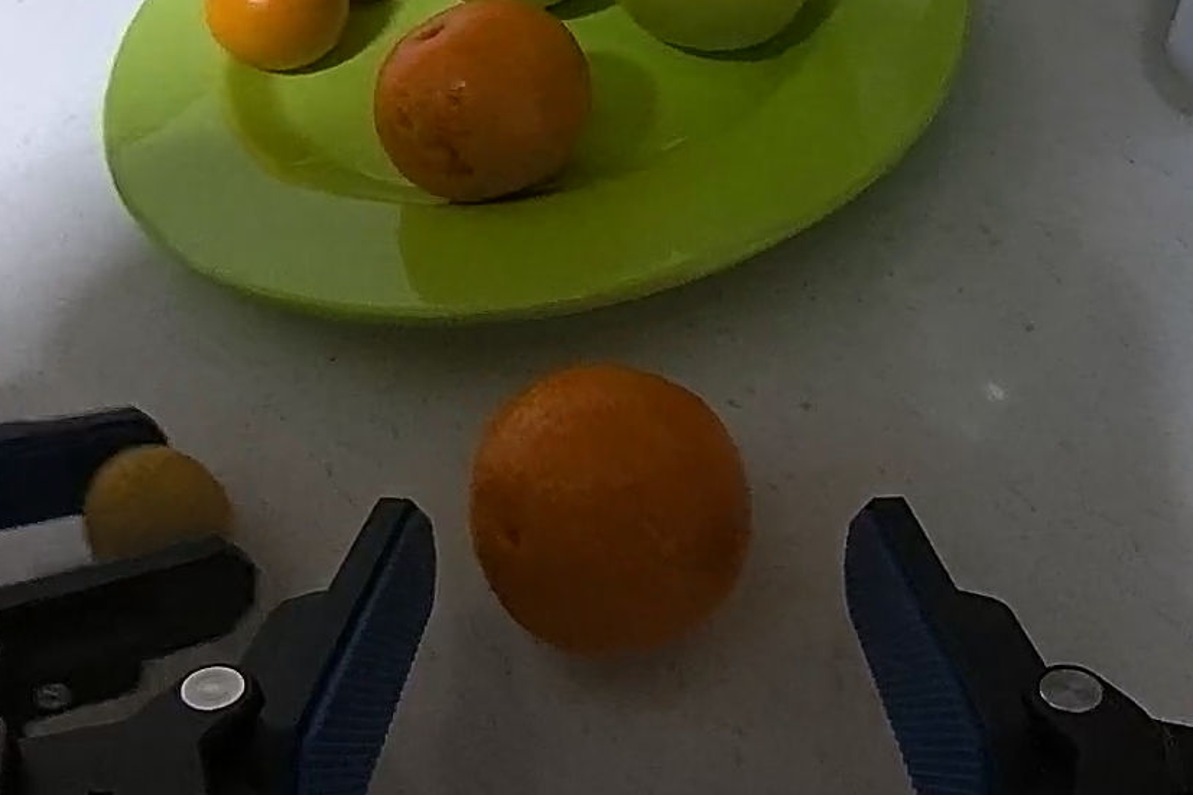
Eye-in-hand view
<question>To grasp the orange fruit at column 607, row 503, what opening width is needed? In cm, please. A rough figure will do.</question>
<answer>Probably around 4cm.</answer>
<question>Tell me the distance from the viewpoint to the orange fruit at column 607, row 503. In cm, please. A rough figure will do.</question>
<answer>Roughly 11cm from the viewpoint.</answer>
